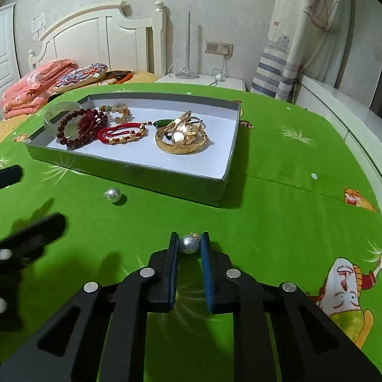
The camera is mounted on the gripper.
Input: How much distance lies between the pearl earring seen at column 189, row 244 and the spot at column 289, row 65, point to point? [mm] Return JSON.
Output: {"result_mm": 702}
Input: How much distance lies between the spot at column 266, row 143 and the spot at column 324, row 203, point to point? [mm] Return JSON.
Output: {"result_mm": 110}
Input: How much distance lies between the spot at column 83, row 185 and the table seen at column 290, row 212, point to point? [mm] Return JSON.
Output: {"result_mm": 208}
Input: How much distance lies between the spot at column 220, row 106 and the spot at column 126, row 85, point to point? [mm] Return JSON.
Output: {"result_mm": 317}
